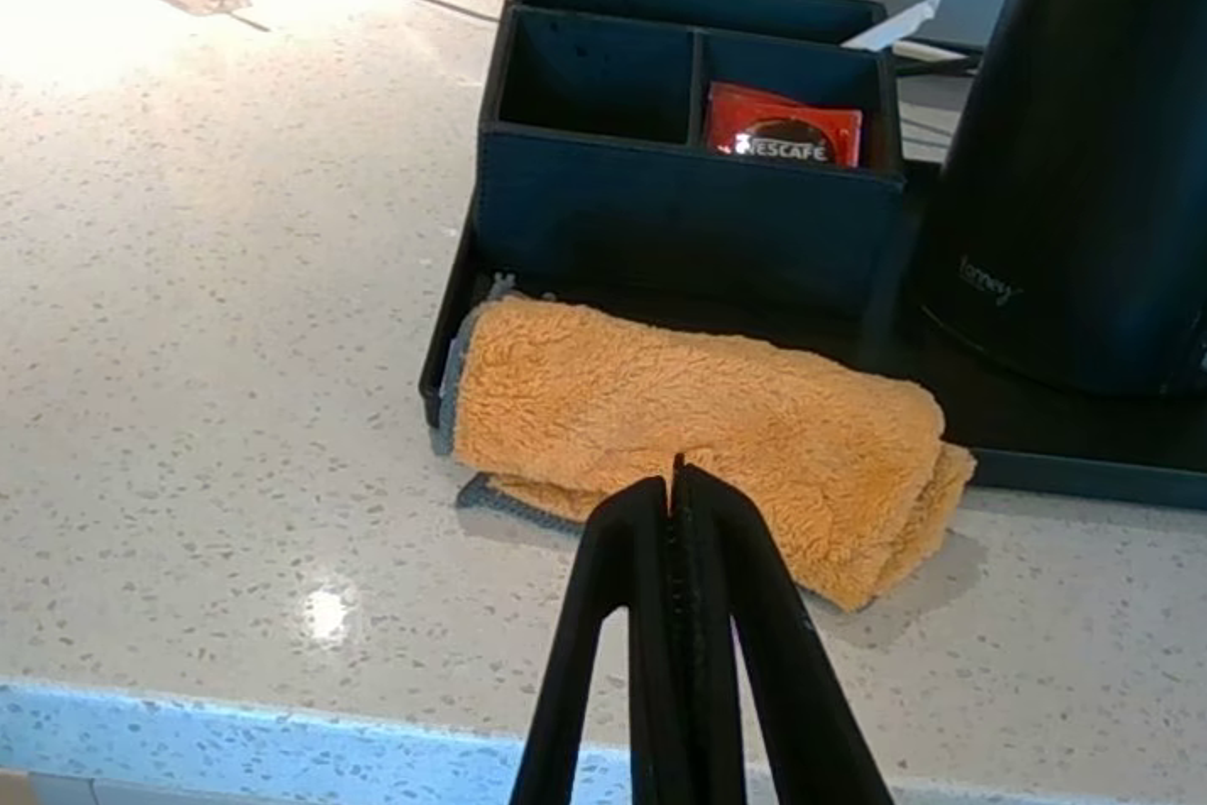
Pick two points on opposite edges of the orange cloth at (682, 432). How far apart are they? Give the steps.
Physical span ≈ 15.2 cm
Edges: (463, 362), (949, 519)
Span in pixels = √((949 − 463)² + (519 − 362)²) = 511 px
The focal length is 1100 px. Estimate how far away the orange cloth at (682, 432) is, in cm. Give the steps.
Depth = focal length × physical span ÷ span in pixels = 1100 × 15.2 ÷ 511 = 32.7 cm
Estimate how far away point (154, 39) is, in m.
0.571
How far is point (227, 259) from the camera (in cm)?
43.1
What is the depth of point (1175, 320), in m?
0.395
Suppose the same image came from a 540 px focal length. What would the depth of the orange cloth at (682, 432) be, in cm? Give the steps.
Depth = focal length × physical span ÷ span in pixels = 540 × 15.2 ÷ 511 = 16.1 cm
